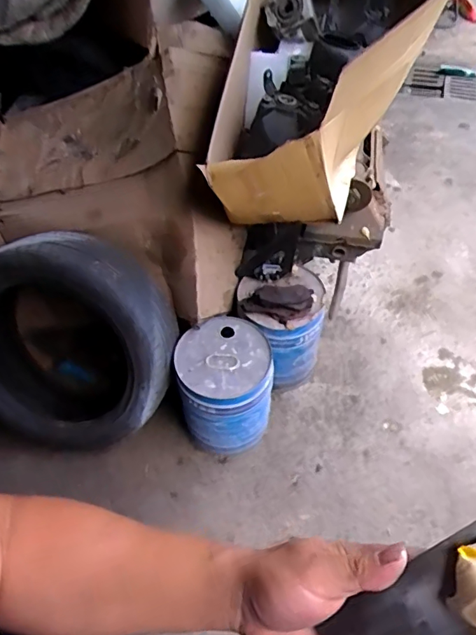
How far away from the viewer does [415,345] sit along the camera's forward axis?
1744 millimetres

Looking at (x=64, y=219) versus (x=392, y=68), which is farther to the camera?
(x=64, y=219)

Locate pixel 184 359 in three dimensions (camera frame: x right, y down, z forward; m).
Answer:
(-0.143, 0.114, 1.274)

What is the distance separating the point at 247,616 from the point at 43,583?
0.490 ft

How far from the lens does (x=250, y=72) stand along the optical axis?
124.8 centimetres

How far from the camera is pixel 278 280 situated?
1.457 metres

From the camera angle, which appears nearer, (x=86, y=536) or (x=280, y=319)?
(x=86, y=536)

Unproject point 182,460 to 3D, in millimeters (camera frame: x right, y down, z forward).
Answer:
(-173, 445, 1472)

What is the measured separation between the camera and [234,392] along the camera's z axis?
48.17 inches

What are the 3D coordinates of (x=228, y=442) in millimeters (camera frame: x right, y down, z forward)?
(-28, 377, 1424)

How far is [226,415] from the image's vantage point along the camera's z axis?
1285 millimetres

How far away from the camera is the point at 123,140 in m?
1.261

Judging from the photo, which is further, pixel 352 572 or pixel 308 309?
pixel 308 309

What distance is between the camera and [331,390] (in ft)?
5.259

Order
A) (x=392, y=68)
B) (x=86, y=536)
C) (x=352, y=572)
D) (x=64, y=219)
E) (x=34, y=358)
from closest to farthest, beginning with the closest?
1. (x=352, y=572)
2. (x=86, y=536)
3. (x=392, y=68)
4. (x=64, y=219)
5. (x=34, y=358)

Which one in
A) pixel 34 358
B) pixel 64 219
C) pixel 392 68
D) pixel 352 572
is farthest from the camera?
pixel 34 358

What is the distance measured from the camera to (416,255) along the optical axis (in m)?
2.039

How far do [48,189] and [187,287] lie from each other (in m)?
0.509

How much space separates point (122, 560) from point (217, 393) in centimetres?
87.8

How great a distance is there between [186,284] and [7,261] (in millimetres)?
444

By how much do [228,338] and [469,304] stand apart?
1085 mm

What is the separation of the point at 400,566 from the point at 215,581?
0.126 meters

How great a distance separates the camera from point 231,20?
1.467 meters
